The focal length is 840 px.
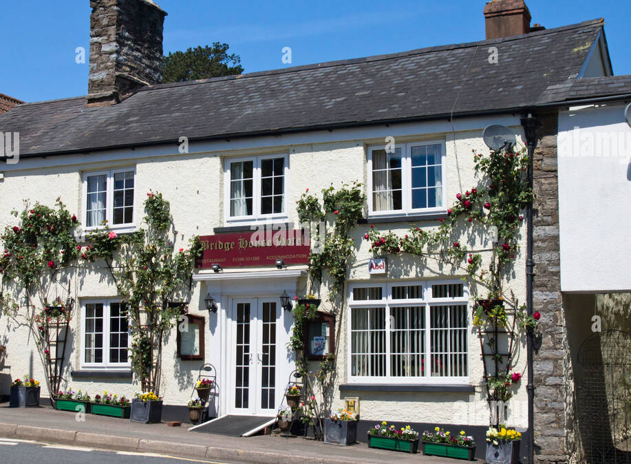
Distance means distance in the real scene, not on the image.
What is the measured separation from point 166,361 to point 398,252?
193 inches

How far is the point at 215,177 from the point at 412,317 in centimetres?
452

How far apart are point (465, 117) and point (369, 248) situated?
266 cm

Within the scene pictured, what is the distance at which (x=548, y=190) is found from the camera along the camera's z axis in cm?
1325

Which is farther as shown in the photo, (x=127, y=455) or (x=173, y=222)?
(x=173, y=222)

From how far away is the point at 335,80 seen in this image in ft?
56.5

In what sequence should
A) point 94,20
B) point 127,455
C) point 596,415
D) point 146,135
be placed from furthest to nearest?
point 94,20 → point 146,135 → point 596,415 → point 127,455

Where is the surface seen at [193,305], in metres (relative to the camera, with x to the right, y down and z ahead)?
(-2.28, 1.36, 15.46)

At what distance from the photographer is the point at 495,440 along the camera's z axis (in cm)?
1241

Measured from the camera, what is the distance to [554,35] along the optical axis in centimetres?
1610

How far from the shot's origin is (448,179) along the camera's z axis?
45.7ft

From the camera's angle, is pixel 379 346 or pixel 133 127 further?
pixel 133 127

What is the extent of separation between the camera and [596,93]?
43.1 feet

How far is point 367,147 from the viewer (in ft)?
48.0

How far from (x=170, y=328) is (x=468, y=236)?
5776 millimetres

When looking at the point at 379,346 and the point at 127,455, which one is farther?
the point at 379,346

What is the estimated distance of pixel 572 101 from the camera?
515 inches

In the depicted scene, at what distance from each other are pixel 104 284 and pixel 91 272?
38 centimetres

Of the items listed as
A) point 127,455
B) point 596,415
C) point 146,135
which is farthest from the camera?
point 146,135

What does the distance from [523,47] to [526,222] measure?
4.40 metres

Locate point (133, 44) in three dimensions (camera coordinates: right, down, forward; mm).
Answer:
(-4292, -4408, 19758)

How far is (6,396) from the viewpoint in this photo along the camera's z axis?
16890 mm

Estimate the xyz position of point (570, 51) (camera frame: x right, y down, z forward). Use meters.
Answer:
(4.54, -3.21, 15.21)
